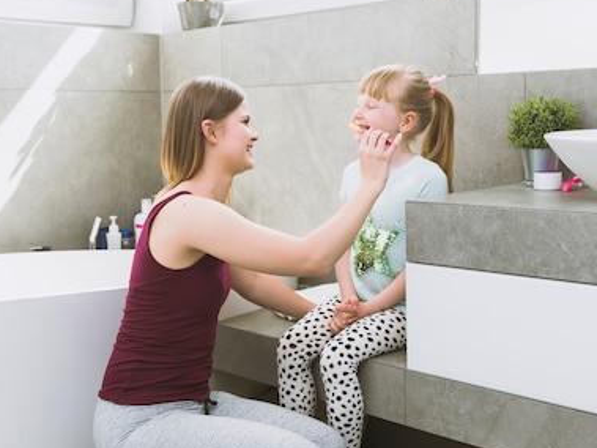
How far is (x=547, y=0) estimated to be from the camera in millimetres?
2374

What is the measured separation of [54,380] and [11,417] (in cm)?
13

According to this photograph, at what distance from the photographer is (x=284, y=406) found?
230 centimetres

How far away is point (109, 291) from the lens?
7.74 feet

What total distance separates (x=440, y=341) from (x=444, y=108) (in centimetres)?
69

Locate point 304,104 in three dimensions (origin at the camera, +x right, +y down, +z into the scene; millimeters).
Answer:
(21, -394, 3050)

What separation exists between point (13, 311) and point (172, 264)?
0.48m

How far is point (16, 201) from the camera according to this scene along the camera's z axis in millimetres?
3252

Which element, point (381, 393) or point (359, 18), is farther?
point (359, 18)

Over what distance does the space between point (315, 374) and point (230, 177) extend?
54cm

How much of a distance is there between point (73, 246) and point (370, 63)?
1341 millimetres

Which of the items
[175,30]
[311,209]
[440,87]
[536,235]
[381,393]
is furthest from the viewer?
[175,30]

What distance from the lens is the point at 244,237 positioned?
6.32 ft

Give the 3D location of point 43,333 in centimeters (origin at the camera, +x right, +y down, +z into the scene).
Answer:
(-63, 27, 226)

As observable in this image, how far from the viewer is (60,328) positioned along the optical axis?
90.0 inches

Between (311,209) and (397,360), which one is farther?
(311,209)

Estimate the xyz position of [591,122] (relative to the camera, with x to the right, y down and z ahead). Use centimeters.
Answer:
(72, -25, 227)

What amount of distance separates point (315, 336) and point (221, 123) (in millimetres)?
581

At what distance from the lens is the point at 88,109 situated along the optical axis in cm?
344

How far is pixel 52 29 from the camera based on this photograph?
10.8 feet

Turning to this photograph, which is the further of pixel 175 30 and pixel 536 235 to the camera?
pixel 175 30

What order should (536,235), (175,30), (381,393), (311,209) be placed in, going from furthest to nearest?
(175,30), (311,209), (381,393), (536,235)

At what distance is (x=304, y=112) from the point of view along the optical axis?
3.05 m
